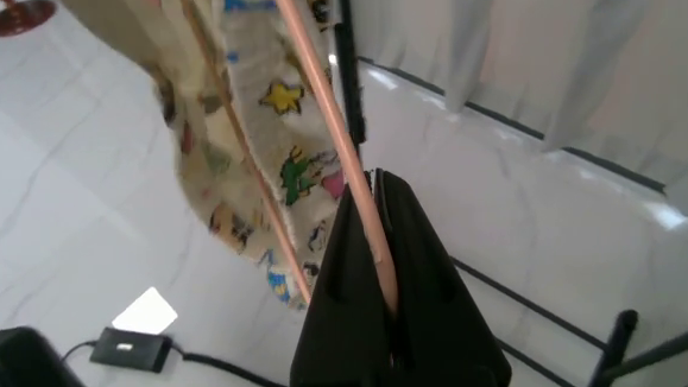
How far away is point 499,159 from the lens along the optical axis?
137.4 centimetres

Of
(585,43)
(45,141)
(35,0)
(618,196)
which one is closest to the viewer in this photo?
(585,43)

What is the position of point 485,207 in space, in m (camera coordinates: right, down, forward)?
(0.466, 0.046, 1.272)

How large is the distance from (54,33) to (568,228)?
2710 mm

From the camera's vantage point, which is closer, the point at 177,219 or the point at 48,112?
the point at 177,219

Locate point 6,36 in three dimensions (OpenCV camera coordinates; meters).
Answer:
(-1.934, -0.902, 2.168)

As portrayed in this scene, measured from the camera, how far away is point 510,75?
1338 millimetres

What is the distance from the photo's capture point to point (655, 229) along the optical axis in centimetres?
116.3

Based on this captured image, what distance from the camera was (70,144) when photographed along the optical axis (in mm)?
1615

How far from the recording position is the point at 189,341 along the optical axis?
1.107 m

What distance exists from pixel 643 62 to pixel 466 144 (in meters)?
0.560

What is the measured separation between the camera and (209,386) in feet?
3.388

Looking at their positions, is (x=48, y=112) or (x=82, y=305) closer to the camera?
(x=82, y=305)

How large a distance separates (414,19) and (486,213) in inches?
29.96

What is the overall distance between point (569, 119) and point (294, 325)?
1087 millimetres

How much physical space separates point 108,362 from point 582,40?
161.3cm

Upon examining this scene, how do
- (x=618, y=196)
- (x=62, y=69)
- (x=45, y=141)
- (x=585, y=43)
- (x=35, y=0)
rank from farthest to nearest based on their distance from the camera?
(x=35, y=0)
(x=62, y=69)
(x=45, y=141)
(x=618, y=196)
(x=585, y=43)

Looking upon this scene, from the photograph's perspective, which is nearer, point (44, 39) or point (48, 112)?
point (48, 112)

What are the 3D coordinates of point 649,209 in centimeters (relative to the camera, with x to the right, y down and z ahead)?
(96.0, 5.1, 120.0)

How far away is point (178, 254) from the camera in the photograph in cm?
127.5

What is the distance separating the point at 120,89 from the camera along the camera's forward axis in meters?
1.801

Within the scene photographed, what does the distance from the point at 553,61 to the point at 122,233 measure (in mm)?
1541

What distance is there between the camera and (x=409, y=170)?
1392mm
